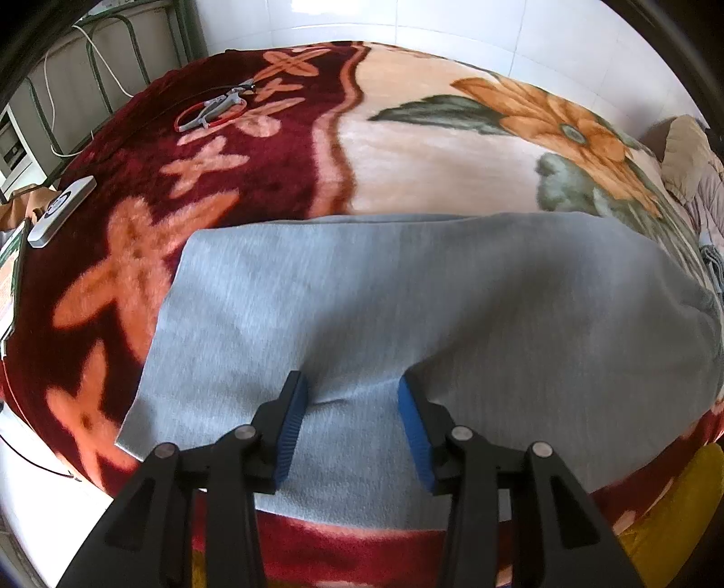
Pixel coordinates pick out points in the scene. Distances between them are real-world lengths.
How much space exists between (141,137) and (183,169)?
0.473 feet

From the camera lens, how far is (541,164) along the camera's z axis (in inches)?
8.77

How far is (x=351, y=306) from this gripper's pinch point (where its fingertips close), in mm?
36

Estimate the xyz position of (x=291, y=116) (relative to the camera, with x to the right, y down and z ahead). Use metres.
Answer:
(-0.069, -0.226, 0.263)

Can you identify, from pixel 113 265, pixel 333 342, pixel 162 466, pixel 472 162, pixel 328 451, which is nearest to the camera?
pixel 162 466

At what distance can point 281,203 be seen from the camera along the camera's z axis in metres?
0.18

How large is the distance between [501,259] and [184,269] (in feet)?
0.59

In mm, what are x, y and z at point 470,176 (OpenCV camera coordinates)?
(102, -113, 199)

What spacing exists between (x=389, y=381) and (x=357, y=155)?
7.41 inches

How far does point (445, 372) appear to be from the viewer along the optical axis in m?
0.12

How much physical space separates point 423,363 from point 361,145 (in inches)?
7.93

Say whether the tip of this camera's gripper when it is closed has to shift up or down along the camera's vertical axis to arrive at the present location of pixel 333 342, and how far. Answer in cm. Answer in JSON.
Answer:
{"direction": "up", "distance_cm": 2.0}

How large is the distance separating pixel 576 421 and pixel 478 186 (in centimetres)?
18.5

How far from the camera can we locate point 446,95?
13.02 inches

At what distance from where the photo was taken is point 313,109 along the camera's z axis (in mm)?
276

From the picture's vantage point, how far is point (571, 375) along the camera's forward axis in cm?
11.3

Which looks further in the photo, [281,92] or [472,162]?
[281,92]

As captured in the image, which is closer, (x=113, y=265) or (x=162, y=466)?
(x=162, y=466)

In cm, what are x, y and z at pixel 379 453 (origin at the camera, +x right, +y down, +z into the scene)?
(1.2, 6.2, 10.7)

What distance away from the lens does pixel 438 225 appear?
14.9 centimetres

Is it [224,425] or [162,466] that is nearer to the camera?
[162,466]

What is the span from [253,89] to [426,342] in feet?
1.51

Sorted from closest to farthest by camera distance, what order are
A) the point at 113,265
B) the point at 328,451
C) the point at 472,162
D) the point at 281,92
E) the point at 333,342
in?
1. the point at 328,451
2. the point at 333,342
3. the point at 113,265
4. the point at 472,162
5. the point at 281,92

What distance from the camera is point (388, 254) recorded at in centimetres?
14.4

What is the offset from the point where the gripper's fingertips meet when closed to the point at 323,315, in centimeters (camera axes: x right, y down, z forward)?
(-1.3, -3.2, 0.3)

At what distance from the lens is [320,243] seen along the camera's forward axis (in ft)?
0.48

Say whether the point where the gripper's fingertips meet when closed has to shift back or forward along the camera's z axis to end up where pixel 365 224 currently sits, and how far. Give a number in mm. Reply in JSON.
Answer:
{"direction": "forward", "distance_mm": 21}
